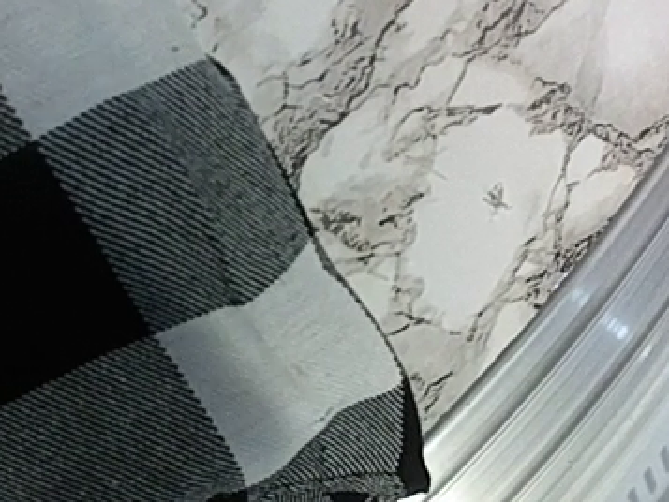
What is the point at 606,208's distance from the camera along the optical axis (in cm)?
17.2

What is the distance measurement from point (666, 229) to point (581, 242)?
4.4 centimetres

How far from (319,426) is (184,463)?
2.8 cm

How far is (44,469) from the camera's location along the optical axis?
93 mm

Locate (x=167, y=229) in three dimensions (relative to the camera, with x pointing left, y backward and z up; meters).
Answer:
(0.025, -0.092, 0.003)

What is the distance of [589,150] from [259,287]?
0.356 feet

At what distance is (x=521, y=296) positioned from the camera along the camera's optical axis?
0.162m

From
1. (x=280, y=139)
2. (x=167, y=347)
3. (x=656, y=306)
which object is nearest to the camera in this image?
(x=167, y=347)

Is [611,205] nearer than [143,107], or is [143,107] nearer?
[143,107]

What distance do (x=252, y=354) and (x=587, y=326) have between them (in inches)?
4.57

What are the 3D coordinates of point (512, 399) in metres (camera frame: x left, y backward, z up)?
(-0.051, -0.171, -0.042)

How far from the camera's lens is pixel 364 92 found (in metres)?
0.131

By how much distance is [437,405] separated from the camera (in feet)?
0.515

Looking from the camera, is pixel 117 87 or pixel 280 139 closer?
pixel 117 87

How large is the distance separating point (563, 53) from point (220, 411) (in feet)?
0.400

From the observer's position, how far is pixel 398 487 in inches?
5.52

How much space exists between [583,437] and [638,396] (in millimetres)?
28

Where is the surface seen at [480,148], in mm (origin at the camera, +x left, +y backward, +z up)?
(-35, -147, 24)

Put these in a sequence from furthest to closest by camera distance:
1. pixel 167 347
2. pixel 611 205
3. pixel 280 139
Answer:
pixel 611 205, pixel 280 139, pixel 167 347

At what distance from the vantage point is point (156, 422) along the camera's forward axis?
0.101 m

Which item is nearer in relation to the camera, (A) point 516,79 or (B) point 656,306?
(A) point 516,79

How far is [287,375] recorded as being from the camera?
0.361ft

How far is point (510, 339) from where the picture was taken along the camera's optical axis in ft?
0.538
